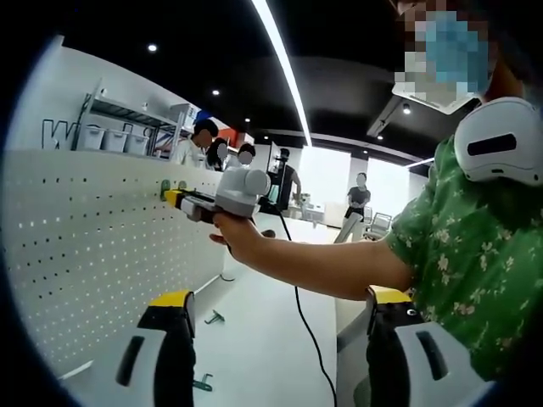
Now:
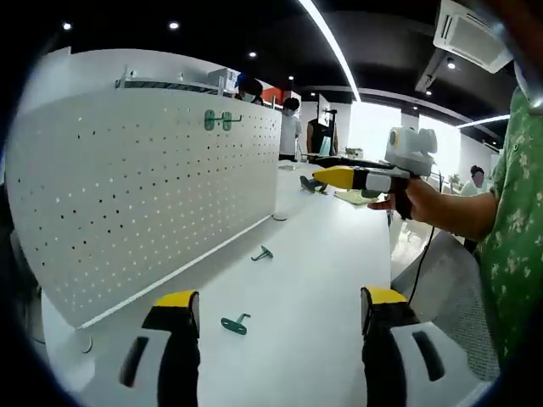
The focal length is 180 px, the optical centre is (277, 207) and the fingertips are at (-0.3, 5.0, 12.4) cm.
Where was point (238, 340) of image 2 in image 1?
[207, 396]
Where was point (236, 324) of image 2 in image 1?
[201, 383]
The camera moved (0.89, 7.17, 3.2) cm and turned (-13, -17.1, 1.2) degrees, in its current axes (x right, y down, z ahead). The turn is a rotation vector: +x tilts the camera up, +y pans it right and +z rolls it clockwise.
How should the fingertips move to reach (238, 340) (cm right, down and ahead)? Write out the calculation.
In image 1: (207, 396)
Lens distortion: too large to triangulate
Depth ≈ 21.7 cm
Right of the camera ≈ -6.0 cm
Down from the camera ≈ 20.5 cm
Offset = (right, down, depth) - fingertips = (-6.0, 20.5, 21.7) - (-0.3, 5.0, 12.4) = (-5.7, 15.5, 9.3) cm
Would the fingertips close on that exact spot? no
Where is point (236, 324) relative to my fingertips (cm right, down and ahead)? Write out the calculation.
In image 1: (201, 383)
Lens distortion: too large to triangulate
Depth ≈ 22.8 cm
Right of the camera ≈ -6.3 cm
Down from the camera ≈ 17.8 cm
Offset = (right, down, depth) - fingertips = (-6.3, 17.8, 22.8) - (-0.3, 5.0, 12.4) = (-6.0, 12.8, 10.4) cm
Would the fingertips close on that exact spot? no
